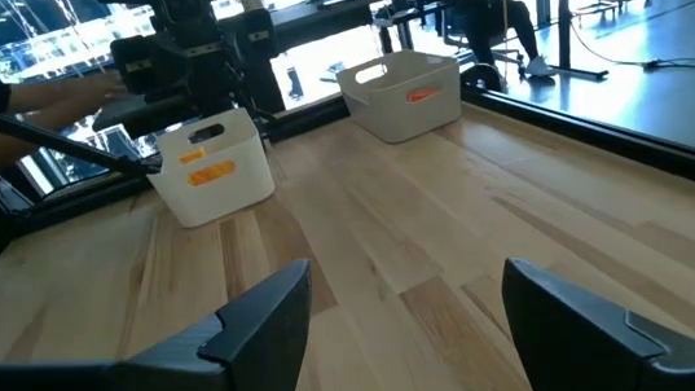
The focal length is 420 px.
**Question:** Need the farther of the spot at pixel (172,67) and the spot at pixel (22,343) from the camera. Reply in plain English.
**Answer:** It would be the spot at pixel (172,67).

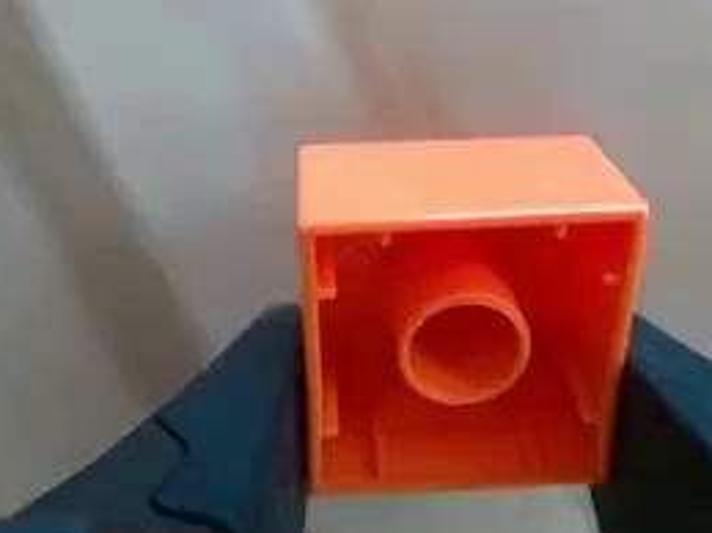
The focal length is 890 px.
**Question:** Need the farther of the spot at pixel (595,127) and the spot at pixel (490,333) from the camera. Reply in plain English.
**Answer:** It would be the spot at pixel (595,127).

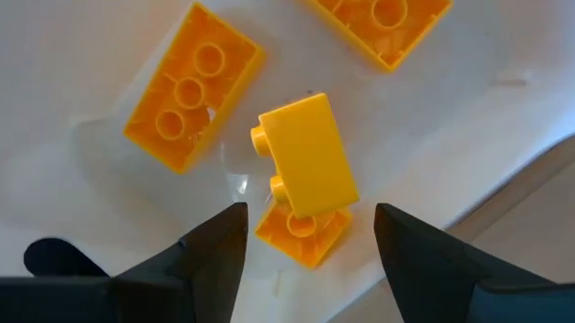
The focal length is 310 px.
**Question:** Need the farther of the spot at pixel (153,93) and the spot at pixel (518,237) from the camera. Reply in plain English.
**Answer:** It would be the spot at pixel (518,237).

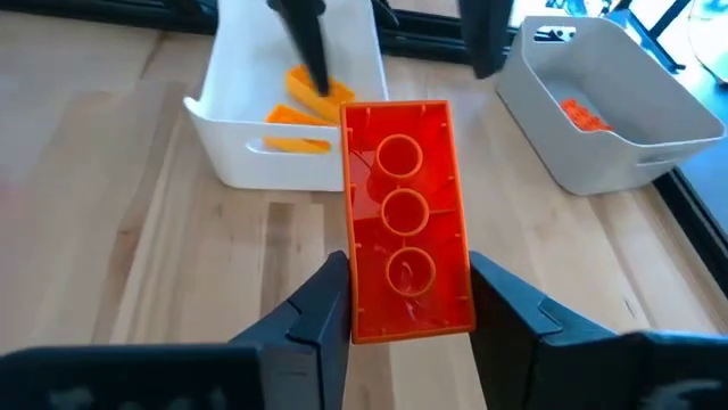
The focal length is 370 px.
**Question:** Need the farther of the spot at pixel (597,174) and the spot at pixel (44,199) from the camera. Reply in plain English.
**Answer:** It would be the spot at pixel (597,174).

